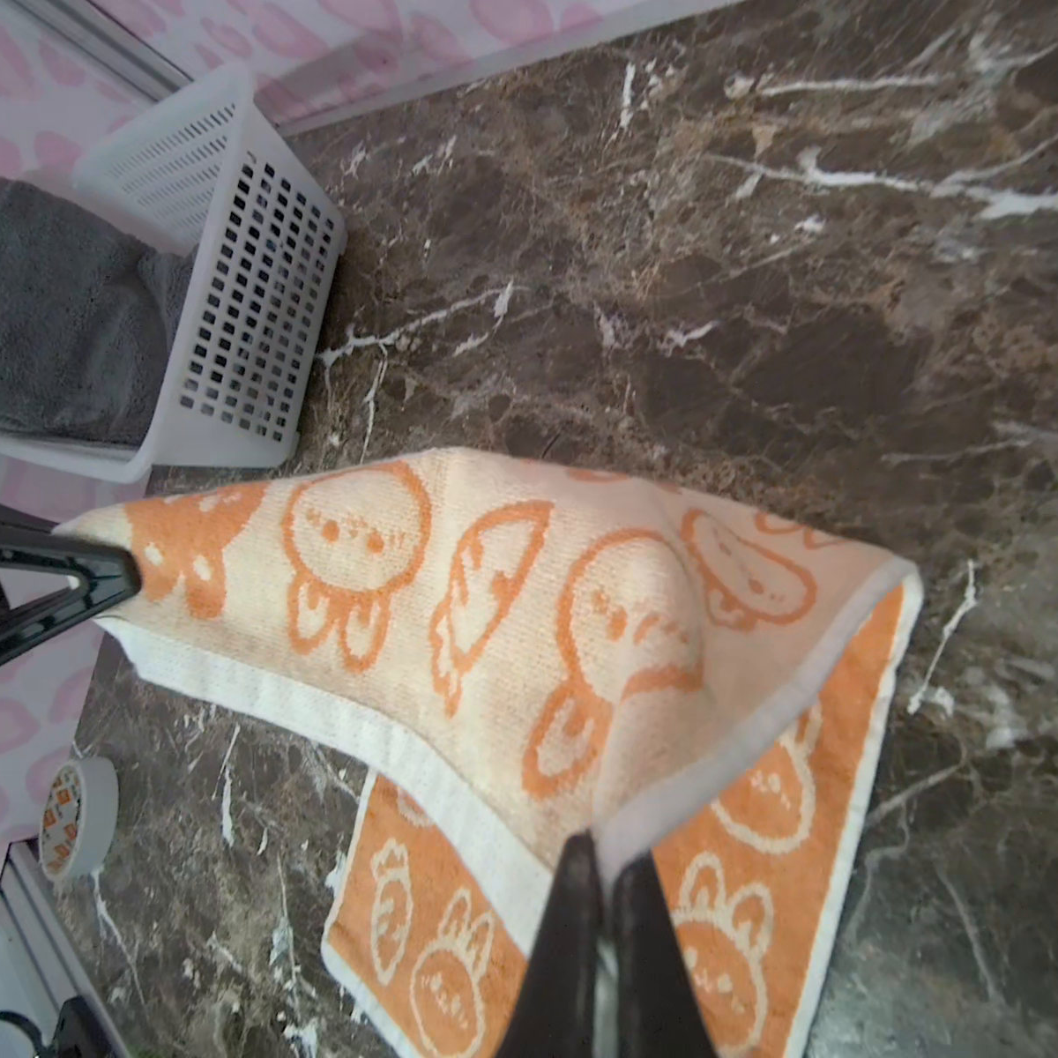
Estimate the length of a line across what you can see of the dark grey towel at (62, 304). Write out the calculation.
True span ≈ 19.6 cm
Opposite edges: (6, 432), (100, 219)
Span in pixels = sqrt((100 - 6)^2 + (432 - 219)^2) = 233 px
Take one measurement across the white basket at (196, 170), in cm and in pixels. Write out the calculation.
True span ≈ 23.8 cm
Opposite edges: (133, 480), (252, 85)
Span in pixels = sqrt((252 - 133)^2 + (480 - 85)^2) = 413 px
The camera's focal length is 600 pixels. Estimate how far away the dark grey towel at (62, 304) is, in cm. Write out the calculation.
Depth = focal length * true span / span in pixels = 600 * 19.6 / 233 = 50.5 cm
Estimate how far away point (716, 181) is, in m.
0.30
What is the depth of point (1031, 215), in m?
0.22
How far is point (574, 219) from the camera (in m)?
0.35
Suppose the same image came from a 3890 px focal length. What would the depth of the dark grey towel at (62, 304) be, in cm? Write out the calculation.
Depth = focal length * true span / span in pixels = 3890 * 19.6 / 233 = 327.2 cm
